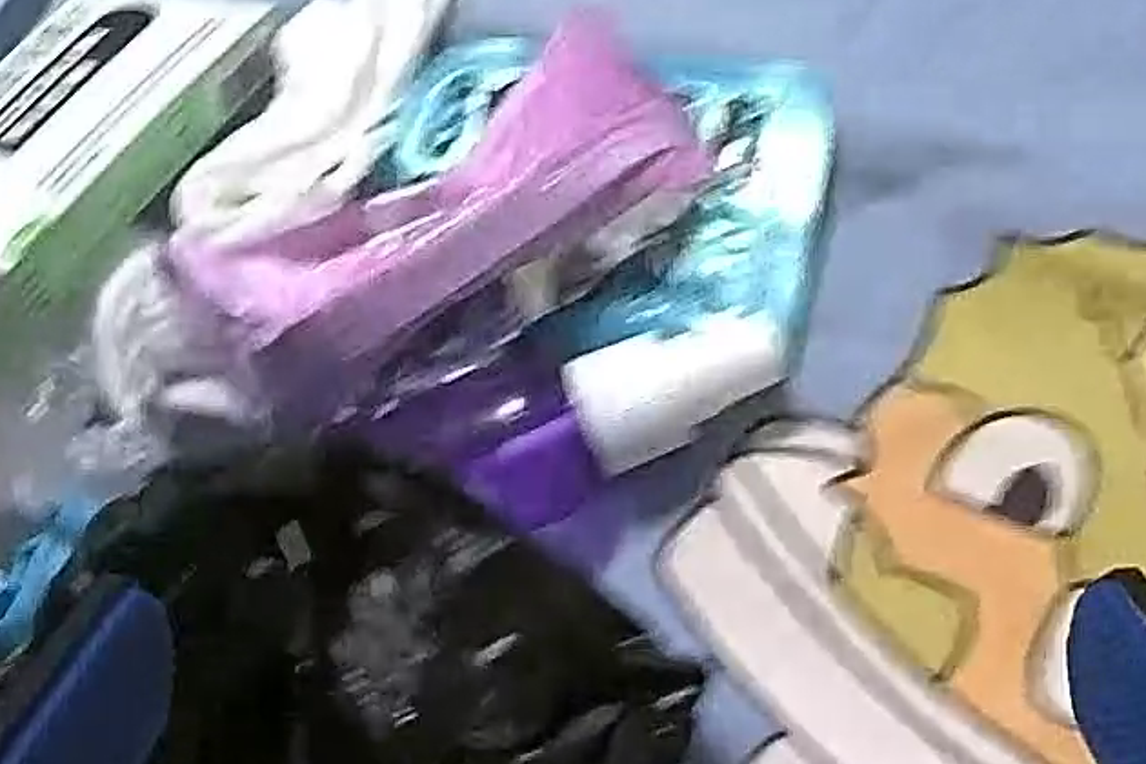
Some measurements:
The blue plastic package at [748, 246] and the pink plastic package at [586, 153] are 1.5 inches apart.
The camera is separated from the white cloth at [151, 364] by 8.8 inches.
